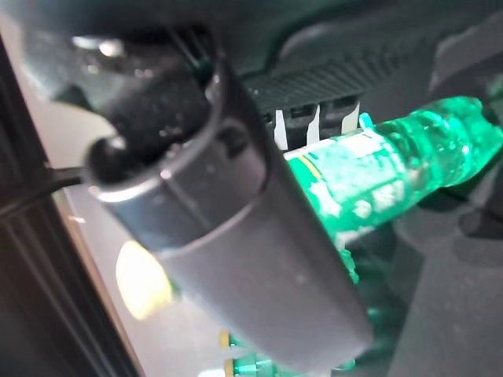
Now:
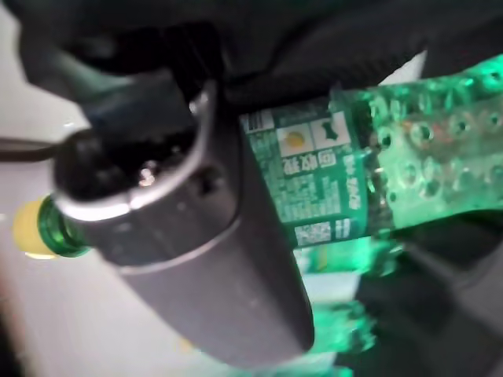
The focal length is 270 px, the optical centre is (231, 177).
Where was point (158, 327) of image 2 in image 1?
[201, 340]
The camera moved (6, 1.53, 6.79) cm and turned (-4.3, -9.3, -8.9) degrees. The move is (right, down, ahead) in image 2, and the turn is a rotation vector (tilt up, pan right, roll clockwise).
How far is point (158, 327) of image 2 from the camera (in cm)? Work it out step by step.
In image 1: (201, 340)
Lens distortion: small
With the camera's turn undone = (201, 340) rotated by (4.3, 9.3, 8.9) degrees = (223, 309)
Shift in x = 223 - 158 = 65 px
Pixels from centre = 223 - 231 = -8 px
Depth = (focal length · move right - pixels from centre · move ahead) / shift = (270 · 6 - (-8) · 6.79) / 65 = (1620 - (-54.32)) / 65 = 1674.32 / 65 = 25.8 cm
